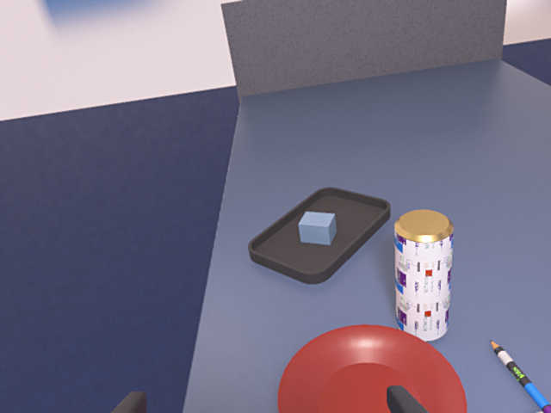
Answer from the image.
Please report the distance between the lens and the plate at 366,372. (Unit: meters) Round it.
0.45 m

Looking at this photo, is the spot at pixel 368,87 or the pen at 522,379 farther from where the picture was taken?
the spot at pixel 368,87

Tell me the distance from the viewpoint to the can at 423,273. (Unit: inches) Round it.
17 in

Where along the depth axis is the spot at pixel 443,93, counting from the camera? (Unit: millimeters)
1121 mm

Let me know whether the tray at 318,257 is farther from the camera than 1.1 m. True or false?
false

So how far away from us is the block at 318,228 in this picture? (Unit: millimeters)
638 mm

